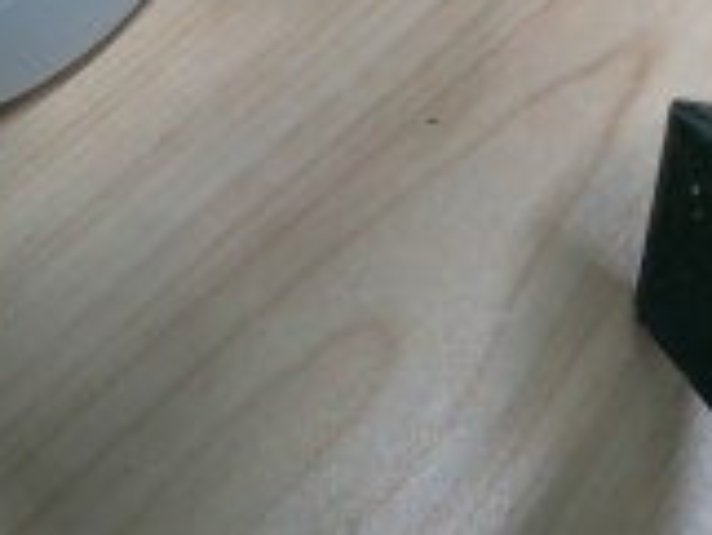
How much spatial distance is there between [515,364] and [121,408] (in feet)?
0.136

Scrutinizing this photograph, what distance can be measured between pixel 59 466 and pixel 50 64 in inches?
1.70

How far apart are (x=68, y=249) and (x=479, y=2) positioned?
6.0cm

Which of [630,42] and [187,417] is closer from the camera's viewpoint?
[187,417]

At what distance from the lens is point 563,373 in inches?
4.15

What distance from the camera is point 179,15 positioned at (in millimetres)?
116

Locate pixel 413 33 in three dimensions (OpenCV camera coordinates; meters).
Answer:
(0.007, -0.029, 0.119)

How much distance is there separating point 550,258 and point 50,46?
60 millimetres

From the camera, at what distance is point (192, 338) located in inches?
4.02

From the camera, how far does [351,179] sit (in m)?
0.111

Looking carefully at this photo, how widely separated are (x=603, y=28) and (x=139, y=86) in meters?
0.058

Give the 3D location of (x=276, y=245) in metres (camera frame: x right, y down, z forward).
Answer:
(-0.009, -0.003, 0.107)

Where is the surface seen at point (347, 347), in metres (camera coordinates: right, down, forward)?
(-0.001, 0.008, 0.104)

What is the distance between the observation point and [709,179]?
0.087m

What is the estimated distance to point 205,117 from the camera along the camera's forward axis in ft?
0.366

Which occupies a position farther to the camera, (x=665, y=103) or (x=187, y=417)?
(x=665, y=103)

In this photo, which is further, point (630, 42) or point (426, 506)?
point (630, 42)

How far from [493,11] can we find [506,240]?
1.23 inches

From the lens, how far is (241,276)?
105 millimetres

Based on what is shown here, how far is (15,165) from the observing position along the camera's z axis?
0.350 ft

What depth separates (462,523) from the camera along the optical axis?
99 millimetres
